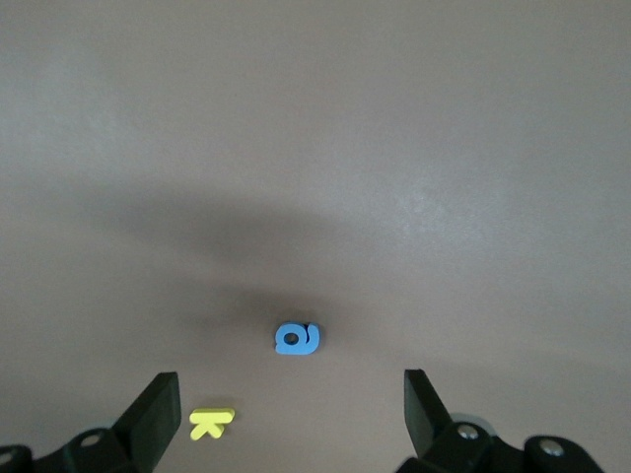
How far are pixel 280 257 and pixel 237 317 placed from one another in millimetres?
59

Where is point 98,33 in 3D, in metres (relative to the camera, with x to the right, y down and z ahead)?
(-0.168, -0.157, 0.290)

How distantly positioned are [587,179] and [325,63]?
0.214 m

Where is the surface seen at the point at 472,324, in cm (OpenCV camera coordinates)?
(11.9, 6.7, 29.2)

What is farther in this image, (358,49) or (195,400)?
(195,400)

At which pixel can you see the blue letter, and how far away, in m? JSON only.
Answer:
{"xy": [295, 339], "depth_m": 0.296}

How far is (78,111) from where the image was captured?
0.966 ft

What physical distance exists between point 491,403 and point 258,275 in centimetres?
20.7

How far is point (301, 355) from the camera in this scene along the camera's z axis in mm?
299

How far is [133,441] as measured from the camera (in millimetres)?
113

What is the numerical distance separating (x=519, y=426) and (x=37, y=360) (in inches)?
15.30

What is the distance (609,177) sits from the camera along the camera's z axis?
0.281 m

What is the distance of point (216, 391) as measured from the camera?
30.4cm

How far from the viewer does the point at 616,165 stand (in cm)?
28.0

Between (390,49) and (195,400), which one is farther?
(195,400)

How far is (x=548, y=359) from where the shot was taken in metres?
0.291

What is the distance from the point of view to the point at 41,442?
12.30 inches
